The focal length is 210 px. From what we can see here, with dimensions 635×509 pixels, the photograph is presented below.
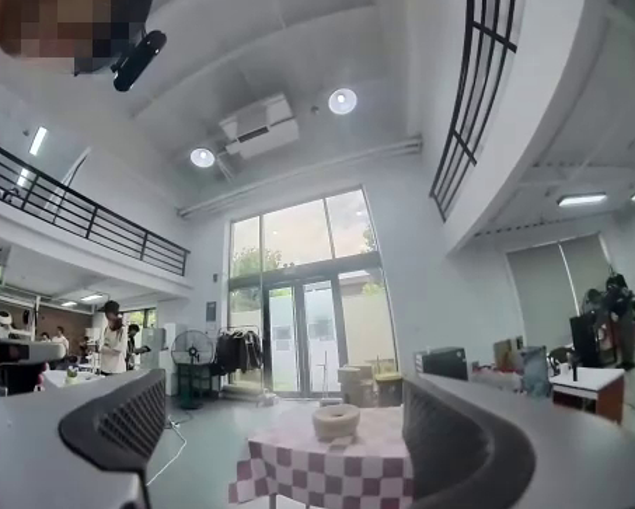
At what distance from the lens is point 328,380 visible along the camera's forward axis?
358.2 centimetres

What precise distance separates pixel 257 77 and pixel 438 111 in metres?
3.382

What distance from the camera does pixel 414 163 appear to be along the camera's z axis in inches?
177.27

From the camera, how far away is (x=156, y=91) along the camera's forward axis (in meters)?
3.200

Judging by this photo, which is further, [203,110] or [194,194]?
[194,194]

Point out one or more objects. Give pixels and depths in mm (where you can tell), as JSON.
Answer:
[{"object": "box", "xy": [337, 421], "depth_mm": 710}, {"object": "table", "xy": [334, 477]}]

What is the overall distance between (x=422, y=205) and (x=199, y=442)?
5.268 metres

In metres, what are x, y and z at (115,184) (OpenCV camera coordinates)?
(-4.280, -1.676, 3.231)

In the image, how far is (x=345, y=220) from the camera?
468.6cm

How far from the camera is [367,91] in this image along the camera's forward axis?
13.086 ft

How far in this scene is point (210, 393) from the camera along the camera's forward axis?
3.513 m

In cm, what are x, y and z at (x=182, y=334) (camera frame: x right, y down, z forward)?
(-268.8, 161.2, 350.5)

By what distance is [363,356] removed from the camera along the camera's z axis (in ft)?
11.859

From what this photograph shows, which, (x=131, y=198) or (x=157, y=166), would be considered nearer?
(x=131, y=198)

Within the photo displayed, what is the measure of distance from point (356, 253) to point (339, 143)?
2.756m

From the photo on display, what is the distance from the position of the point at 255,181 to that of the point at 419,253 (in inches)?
163.42

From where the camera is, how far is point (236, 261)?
16.606 ft

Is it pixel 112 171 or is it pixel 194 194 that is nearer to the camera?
pixel 112 171
